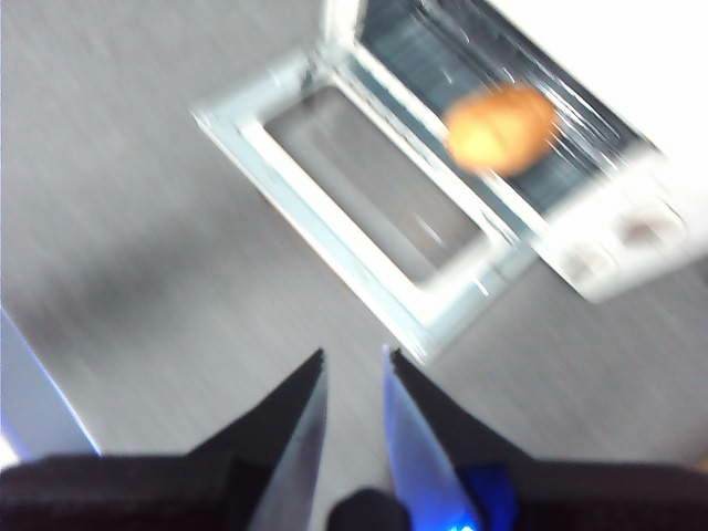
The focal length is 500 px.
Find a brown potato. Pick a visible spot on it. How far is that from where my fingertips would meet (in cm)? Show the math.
Where the fingertips would meet: at (362, 360), depth ≈ 13.4 cm
Brown potato: at (500, 127), depth ≈ 39.2 cm
Forward = object depth − fingertip depth = 39.2 − 13.4 = 25.8 cm
Right of the fingertips ≈ 10.8 cm
Down from the fingertips ≈ -13.3 cm
Total distance = √(forward² + right² + down²) = √(25.8² + 10.8² + (-13.3)²) = 31.0 cm
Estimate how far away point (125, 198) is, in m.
0.428
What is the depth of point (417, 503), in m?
0.092
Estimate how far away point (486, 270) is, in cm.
45.9
